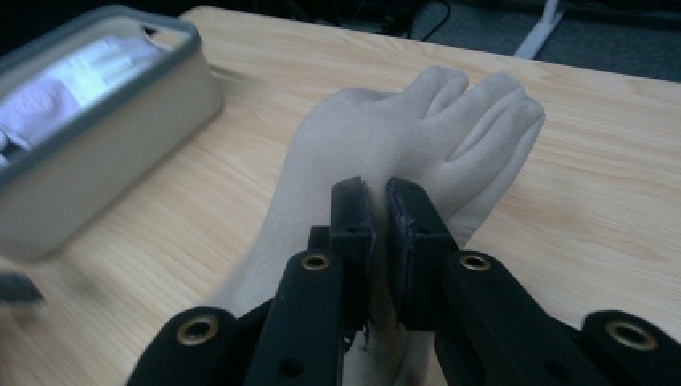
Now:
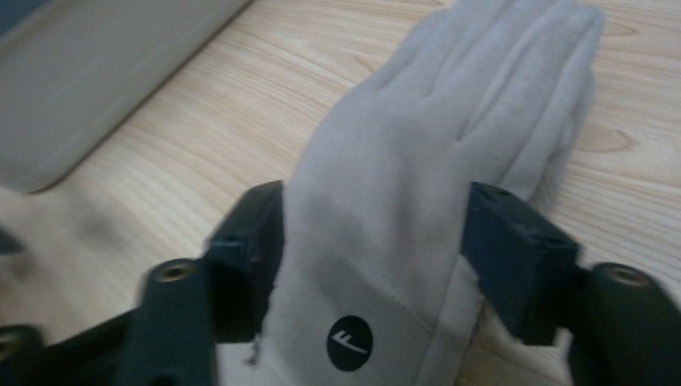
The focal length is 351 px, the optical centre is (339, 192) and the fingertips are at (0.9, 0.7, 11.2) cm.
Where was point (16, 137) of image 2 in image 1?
[29, 224]
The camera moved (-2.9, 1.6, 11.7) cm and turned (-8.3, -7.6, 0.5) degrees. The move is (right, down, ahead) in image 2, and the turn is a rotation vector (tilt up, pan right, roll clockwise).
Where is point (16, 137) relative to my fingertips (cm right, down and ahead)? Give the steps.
In image 1: (29, 224)
Lens distortion: small
With the camera's turn undone = (29, 224) rotated by (8.3, 7.6, -0.5) degrees = (104, 175)
Parallax in x = 104 - 16 = 88 px
Pixels from centre = 104 - 339 = -235 px
Depth = (focal length · move right - pixels from centre · move ahead) / parallax = (351 · (-2.9) - (-235) · 11.7) / 88 = (-1017.9 - (-2749.5)) / 88 = 1731.6 / 88 = 19.7 cm
Right of the camera ≈ -18.3 cm
Down from the camera ≈ -3.1 cm
Offset = (right, down, depth) - fingertips = (-18.3, -3.1, 19.7) - (0.9, 0.7, 11.2) = (-19.2, -3.8, 8.5) cm
Between the fingers? no
